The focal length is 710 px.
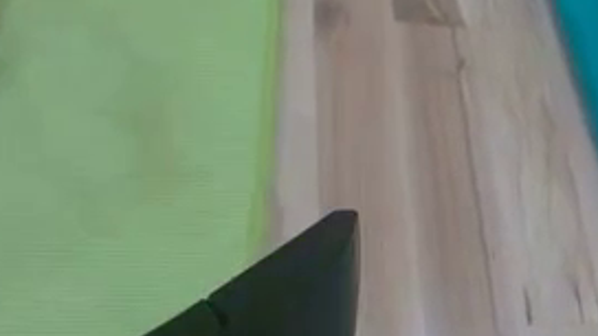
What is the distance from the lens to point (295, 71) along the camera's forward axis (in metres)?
0.357

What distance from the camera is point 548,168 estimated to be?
34.9 centimetres

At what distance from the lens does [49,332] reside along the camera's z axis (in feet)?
0.970

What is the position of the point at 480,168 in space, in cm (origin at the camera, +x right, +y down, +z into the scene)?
(9.0, 0.0, 34.5)

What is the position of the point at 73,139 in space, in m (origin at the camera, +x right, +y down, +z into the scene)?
(-0.095, -0.013, 0.330)

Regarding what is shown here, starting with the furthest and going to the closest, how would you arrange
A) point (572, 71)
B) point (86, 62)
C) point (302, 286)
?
point (572, 71), point (86, 62), point (302, 286)

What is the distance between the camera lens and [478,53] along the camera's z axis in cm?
37.4

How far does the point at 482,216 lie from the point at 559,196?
4.4 cm

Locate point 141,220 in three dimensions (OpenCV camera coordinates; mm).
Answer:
(-63, 21, 317)

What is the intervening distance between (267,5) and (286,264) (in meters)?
0.300

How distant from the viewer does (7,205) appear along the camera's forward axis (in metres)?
0.315

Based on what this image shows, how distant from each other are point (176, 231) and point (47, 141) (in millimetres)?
69

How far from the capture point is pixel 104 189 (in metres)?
0.321

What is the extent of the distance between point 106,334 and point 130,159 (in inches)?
2.95

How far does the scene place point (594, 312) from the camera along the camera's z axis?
1.047 feet

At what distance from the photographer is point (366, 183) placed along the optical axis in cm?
33.5

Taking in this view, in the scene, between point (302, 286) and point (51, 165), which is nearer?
point (302, 286)

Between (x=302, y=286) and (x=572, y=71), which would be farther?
(x=572, y=71)

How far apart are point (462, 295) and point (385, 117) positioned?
94 millimetres

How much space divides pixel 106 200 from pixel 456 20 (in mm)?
200

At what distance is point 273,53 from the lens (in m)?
0.358

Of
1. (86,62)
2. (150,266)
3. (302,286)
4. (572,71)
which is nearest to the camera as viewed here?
(302,286)

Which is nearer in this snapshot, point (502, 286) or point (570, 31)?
point (502, 286)
